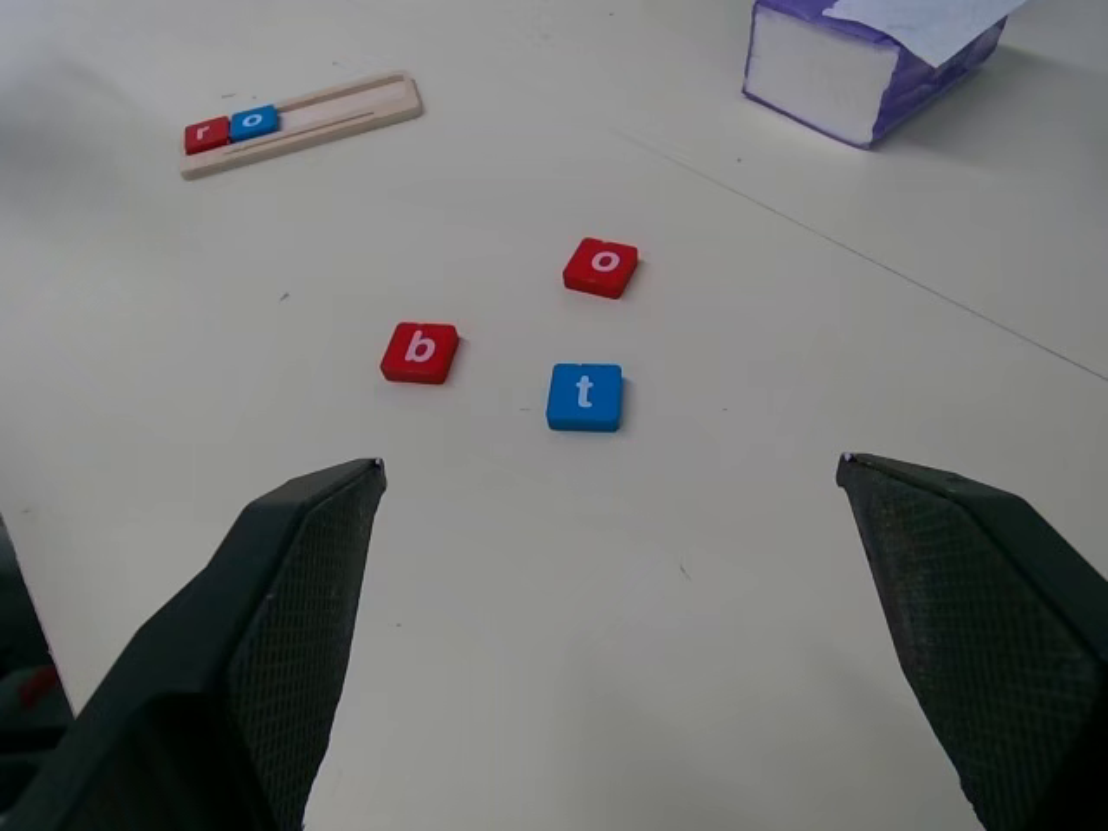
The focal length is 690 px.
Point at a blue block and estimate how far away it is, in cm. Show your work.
Pixel: (586, 390)
Endpoints: (549, 396), (620, 399)
Span in pixels = sqrt((620 - 549)^2 + (399 - 396)^2) = 71 px
Real span: about 2.9 cm
Depth = focal length * real span / span in pixels = 690 * 2.9 / 71 = 28.2 cm
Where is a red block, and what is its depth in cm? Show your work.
Pixel: (421, 350)
Endpoints: (387, 351), (453, 354)
Span in pixels = sqrt((453 - 387)^2 + (354 - 351)^2) = 66 px
Real span: about 3.0 cm
Depth = focal length * real span / span in pixels = 690 * 3.0 / 66 = 31.4 cm
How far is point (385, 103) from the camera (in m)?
0.458
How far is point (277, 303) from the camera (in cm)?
35.1
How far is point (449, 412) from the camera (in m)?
0.296
